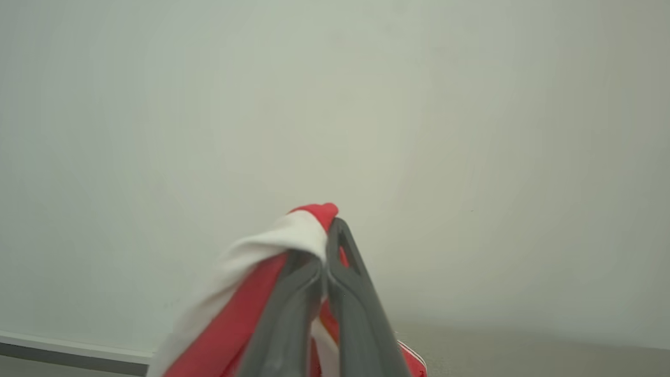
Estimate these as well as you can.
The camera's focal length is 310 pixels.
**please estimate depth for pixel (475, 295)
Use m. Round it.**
About 0.68 m.

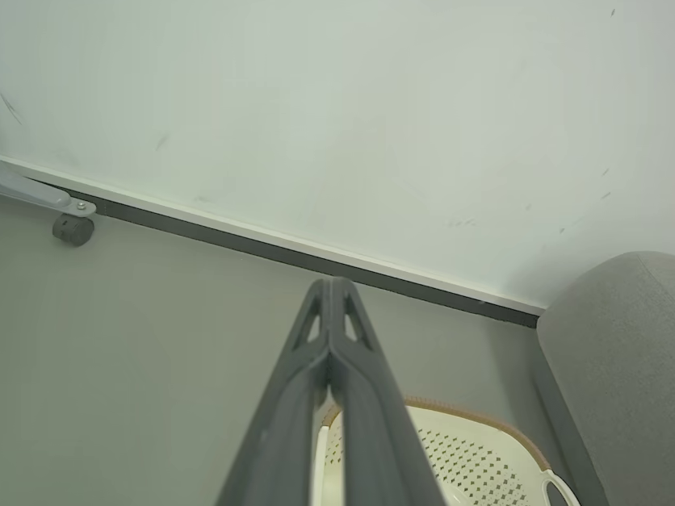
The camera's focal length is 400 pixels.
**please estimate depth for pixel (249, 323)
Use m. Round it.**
About 0.69 m.

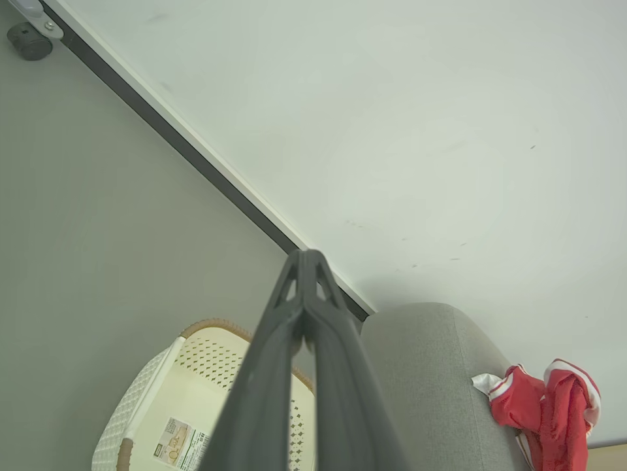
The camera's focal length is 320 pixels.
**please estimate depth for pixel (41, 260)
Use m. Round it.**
About 0.42 m.

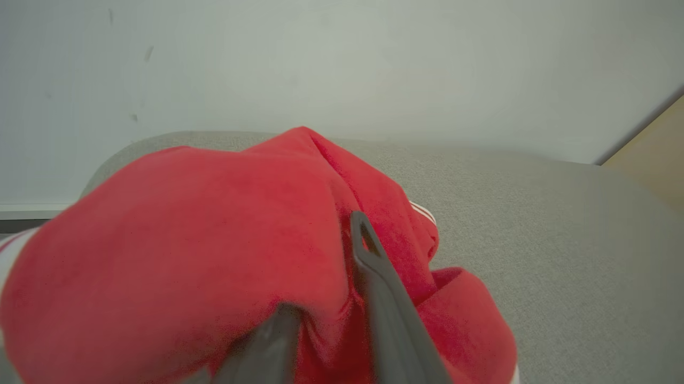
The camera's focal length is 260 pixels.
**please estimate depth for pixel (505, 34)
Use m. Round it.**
About 0.36 m.

